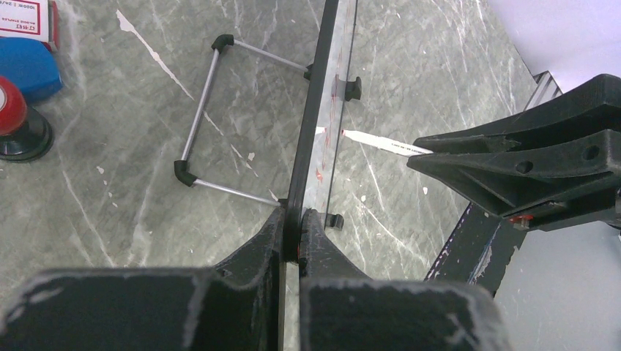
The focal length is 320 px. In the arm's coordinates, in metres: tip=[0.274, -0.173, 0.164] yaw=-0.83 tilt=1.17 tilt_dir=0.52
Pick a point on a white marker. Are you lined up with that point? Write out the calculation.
White marker: pixel (382, 142)
Where the gripper would land, going straight down: (220, 231)
Gap right in the picture ≈ 0.094 m
Gap up in the picture ≈ 0.067 m
Picture right, in the arm's axes = (cos(yaw), sin(yaw)) = (cos(-0.83), sin(-0.83)) = (0.675, -0.738)
Picture up, in the arm's axes = (-sin(yaw), cos(yaw)) = (0.738, 0.675)
Move = gap right * picture right + gap up * picture up = 0.094 * (0.675, -0.738) + 0.067 * (0.738, 0.675) = (0.113, -0.024) m
Goal = tip + move = (0.274, -0.173) + (0.113, -0.024) = (0.387, -0.197) m
Length of the move = sqrt(0.113^2 + (-0.024)^2) = 0.116 m
Lined up (within 0.02 m)? 0.116 >= 0.02, so no
